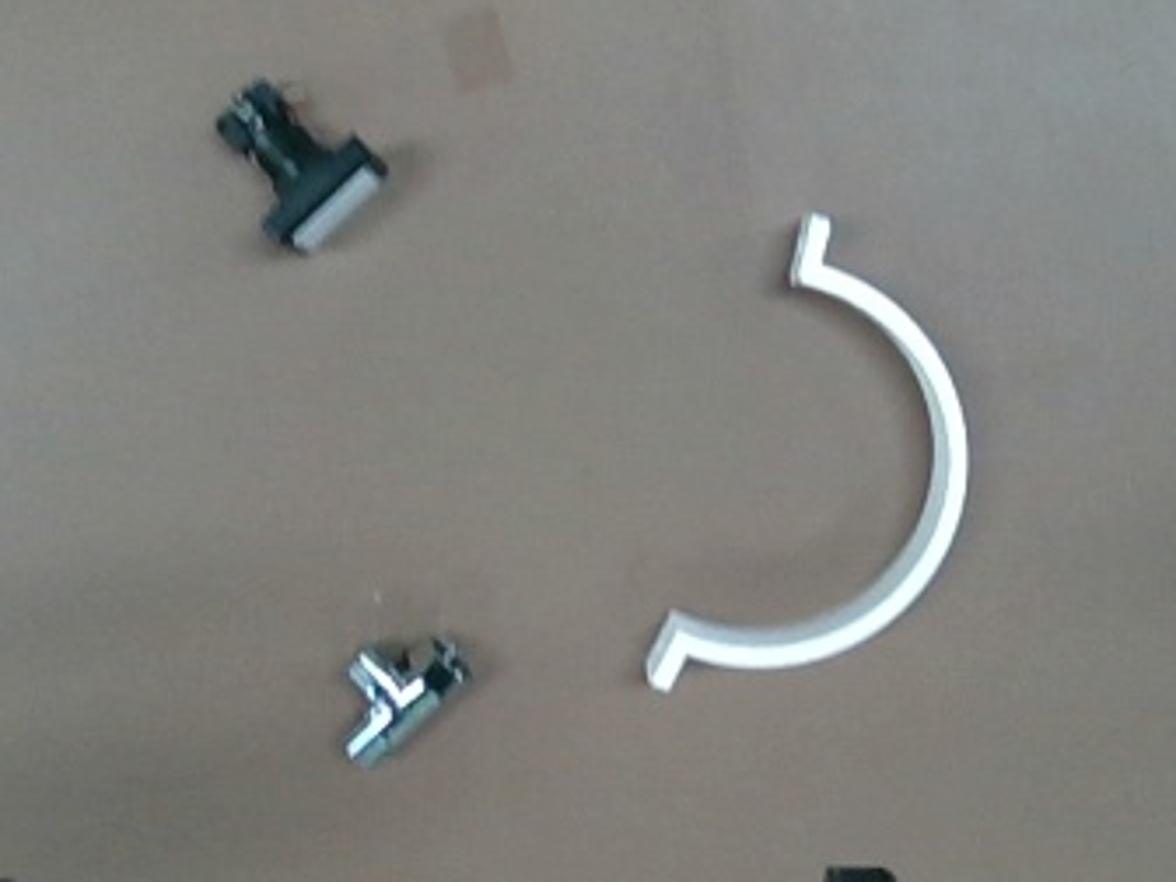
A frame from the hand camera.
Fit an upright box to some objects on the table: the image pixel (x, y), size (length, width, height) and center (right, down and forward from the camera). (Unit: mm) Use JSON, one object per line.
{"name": "black plastic part", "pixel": [260, 124], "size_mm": [59, 48, 31], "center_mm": [-114, -112, 516]}

